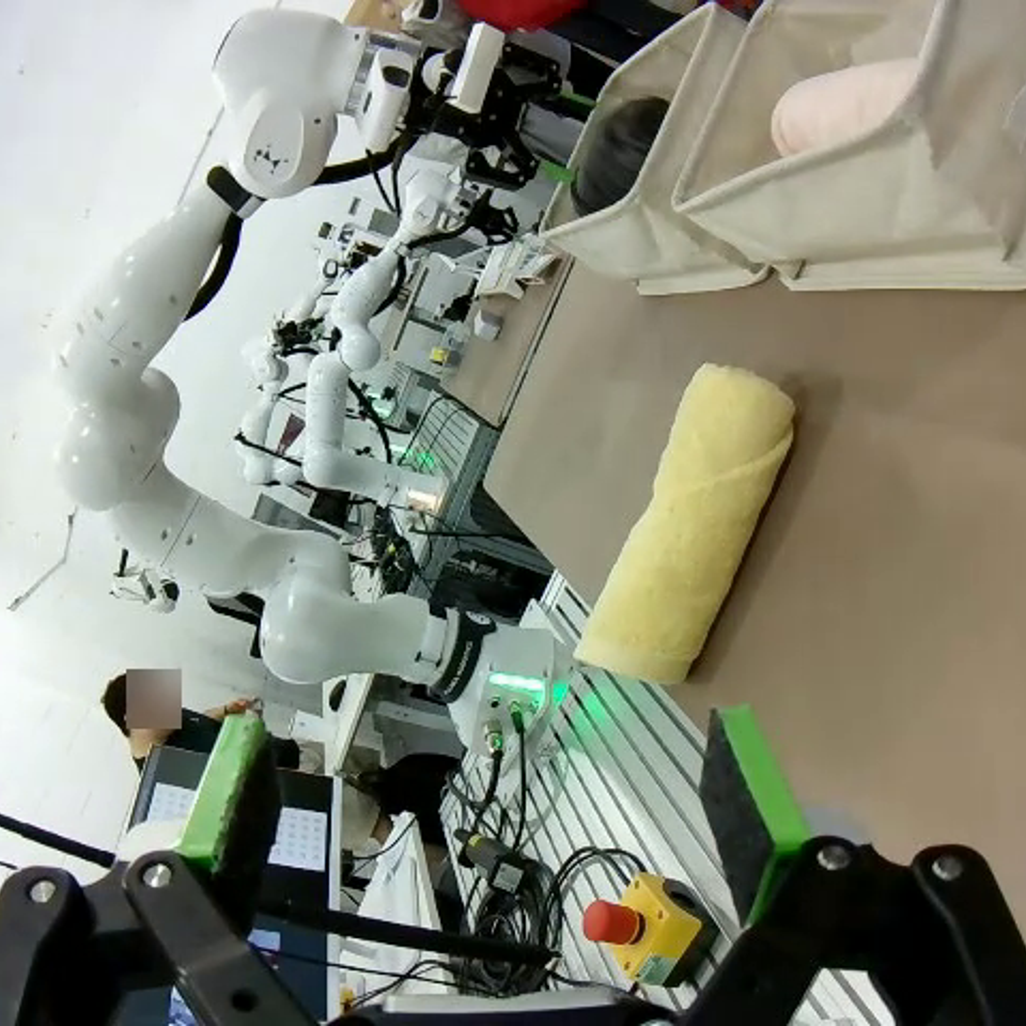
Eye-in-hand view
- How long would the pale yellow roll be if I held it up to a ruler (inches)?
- about 8.3 inches
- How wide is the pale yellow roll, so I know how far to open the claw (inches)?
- about 2.7 inches
